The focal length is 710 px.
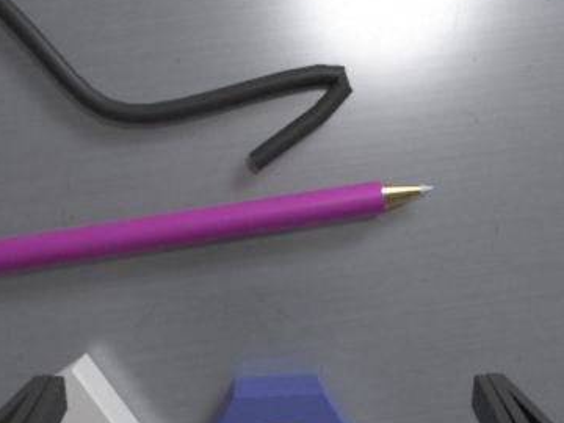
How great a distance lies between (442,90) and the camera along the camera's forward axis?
195 millimetres

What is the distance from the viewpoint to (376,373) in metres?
0.196

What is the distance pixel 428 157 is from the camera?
195 millimetres

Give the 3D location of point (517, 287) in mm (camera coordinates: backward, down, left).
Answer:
(-198, 21, -66)

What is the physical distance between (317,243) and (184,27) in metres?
0.068

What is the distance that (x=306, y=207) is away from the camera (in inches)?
7.27

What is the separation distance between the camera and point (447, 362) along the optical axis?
197 mm

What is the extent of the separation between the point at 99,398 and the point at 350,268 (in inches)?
2.90

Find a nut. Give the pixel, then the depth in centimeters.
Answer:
(267,408), 17.4 centimeters

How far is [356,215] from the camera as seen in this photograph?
188mm

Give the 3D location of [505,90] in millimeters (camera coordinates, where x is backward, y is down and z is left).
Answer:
(-196, -33, -62)

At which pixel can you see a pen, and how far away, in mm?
(133, 234), 182 mm

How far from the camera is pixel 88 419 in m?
0.176

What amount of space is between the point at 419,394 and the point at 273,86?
93 millimetres

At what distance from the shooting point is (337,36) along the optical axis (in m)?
0.193
